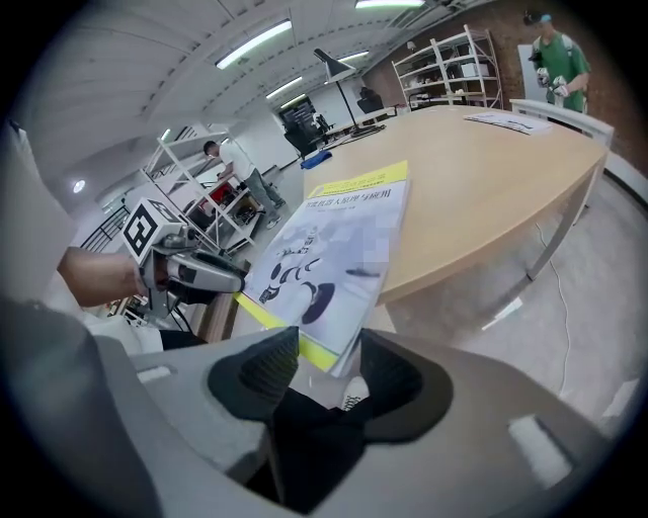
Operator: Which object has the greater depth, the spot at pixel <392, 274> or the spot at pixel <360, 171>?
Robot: spot at pixel <360, 171>
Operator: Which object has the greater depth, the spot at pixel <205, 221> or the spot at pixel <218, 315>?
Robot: spot at pixel <205, 221>
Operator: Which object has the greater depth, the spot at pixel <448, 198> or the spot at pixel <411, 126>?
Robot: spot at pixel <411, 126>
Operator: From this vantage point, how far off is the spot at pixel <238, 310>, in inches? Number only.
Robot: 52.6
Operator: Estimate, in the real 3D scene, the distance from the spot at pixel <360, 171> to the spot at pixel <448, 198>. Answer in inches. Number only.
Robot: 7.7
